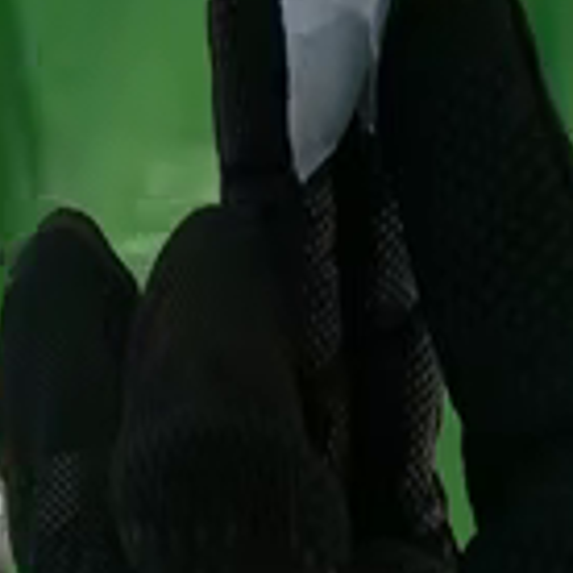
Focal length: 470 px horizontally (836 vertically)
**Question:** Give me the range from the camera to the point at (159, 56). Roughly is fine.
**Answer:** 44 inches.

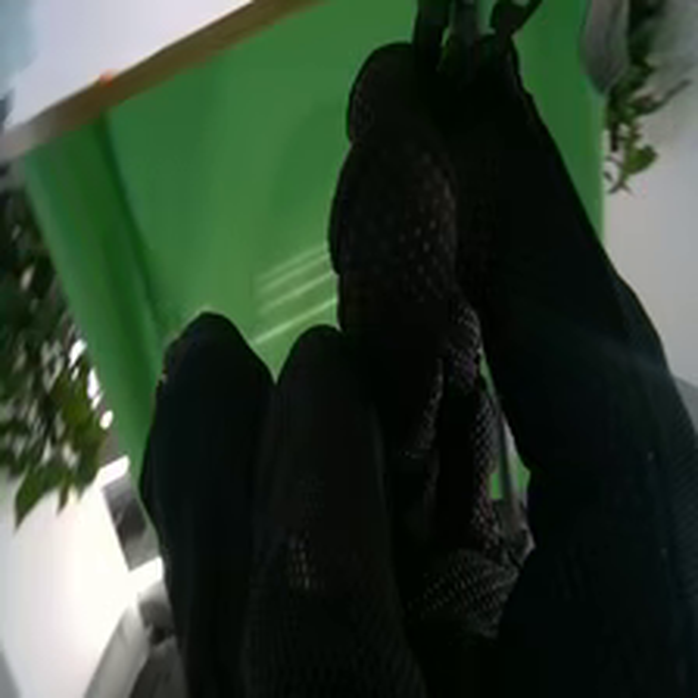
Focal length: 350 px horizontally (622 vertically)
**Question:** Give me the range from the camera to the point at (225, 98). Roughly is fine.
**Answer:** 45 inches.

